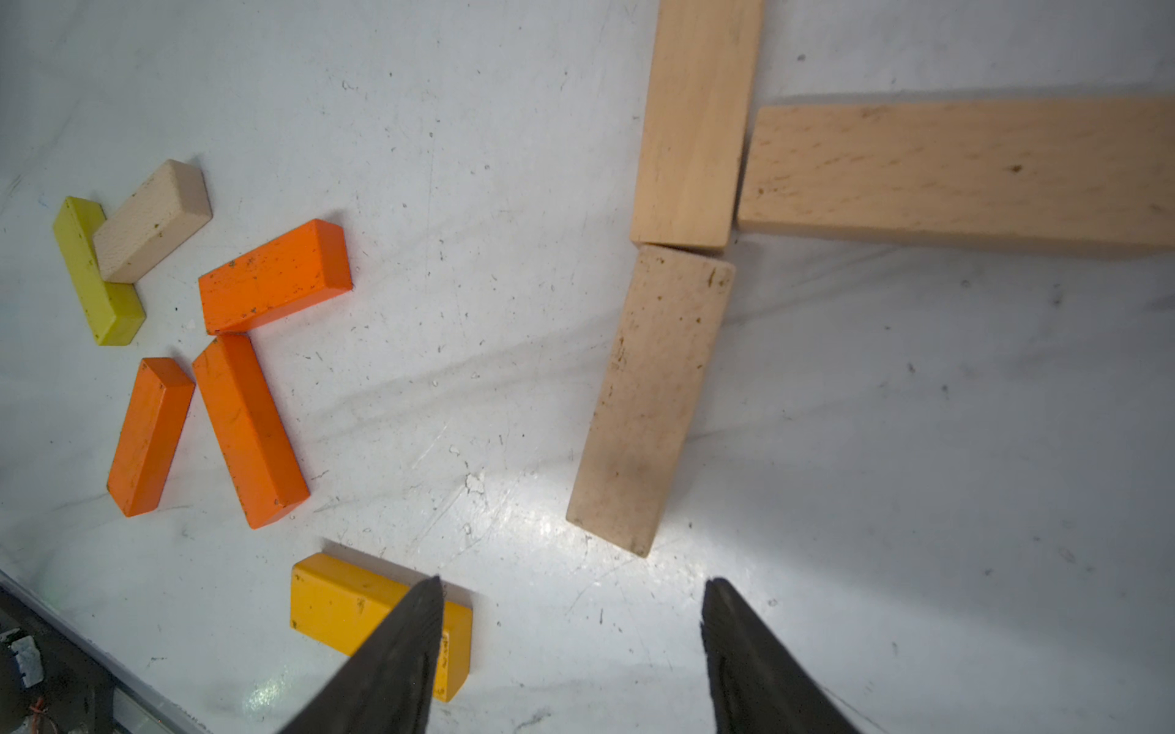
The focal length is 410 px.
> Quick check: the pale wood block wider than 10mm?
yep
> How long would the pale wood block be if I held it up to a ruler? Use mm.
89mm
> Let me know the depth of the pale wood block. Use mm.
127mm
